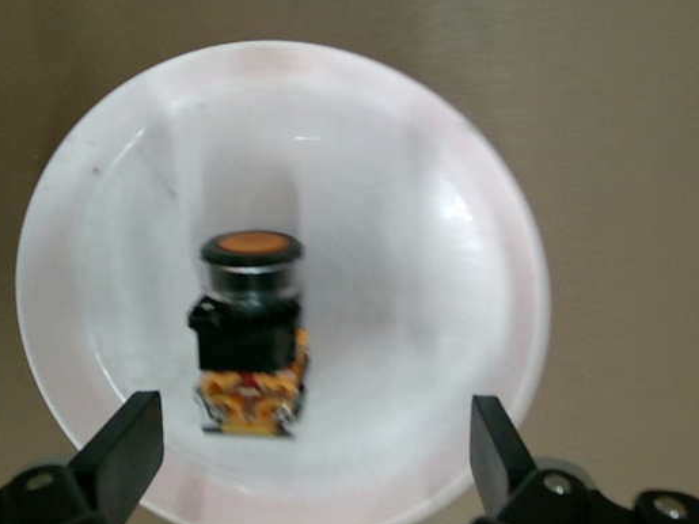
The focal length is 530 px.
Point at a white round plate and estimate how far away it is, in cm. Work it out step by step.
Pixel: (312, 143)
Edges: (16, 291), (547, 291)
Apparent size = 547 - 16 = 531 px
Actual size ≈ 18.6 cm
Depth = focal length * actual size / apparent size = 530 * 18.6 / 531 = 18.6 cm
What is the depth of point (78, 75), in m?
0.189
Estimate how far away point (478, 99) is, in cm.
18.6
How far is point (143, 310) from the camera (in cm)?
20.2
